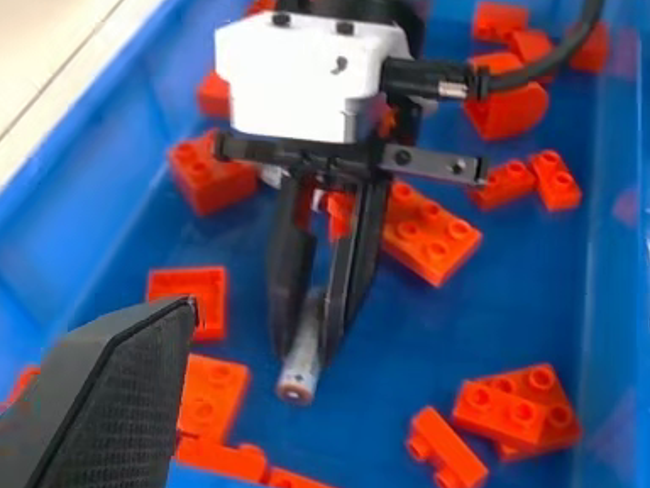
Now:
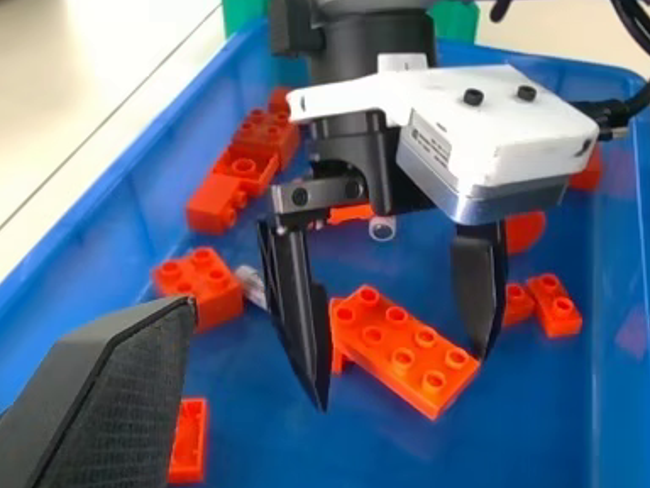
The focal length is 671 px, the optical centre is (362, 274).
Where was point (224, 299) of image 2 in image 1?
[238, 177]
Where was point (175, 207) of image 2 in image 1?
[187, 91]
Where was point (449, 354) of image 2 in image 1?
[452, 226]
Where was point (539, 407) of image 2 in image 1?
[536, 273]
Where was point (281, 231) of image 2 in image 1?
hidden
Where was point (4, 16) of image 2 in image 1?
out of view
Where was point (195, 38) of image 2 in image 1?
out of view
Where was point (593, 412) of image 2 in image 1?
[587, 276]
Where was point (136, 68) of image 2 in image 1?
out of view
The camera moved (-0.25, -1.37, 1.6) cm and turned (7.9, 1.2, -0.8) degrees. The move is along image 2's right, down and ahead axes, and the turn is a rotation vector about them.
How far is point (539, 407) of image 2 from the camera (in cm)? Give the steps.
Same point in image 1: (536, 273)
Lens distortion: small
With the camera's turn undone = (536, 273) rotated by (-7.9, -1.2, 0.8) degrees = (522, 368)
Disparity in y = 368 - 407 = -39 px
Pixels from centre = 368 - 274 = 94 px
Depth = (focal length * move down - pixels from centre * move ahead) / disparity = (671 * (-1.37) - 94 * 1.6) / (-39) = (-919.27 - 150.4) / (-39) = -1069.67 / (-39) = 27.4 cm
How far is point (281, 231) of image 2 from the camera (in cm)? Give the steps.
Same point in image 1: hidden, so can't triangulate
Depth by eye ≈ 22.8 cm
